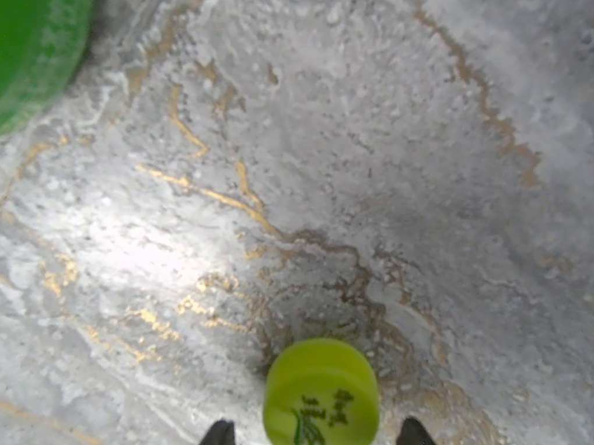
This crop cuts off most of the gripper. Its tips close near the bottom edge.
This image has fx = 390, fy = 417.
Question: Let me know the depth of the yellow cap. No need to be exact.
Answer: The depth is 9 centimeters.

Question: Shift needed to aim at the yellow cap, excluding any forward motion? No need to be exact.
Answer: Move the gripper 0 centimeters right and 2 centimeters up.

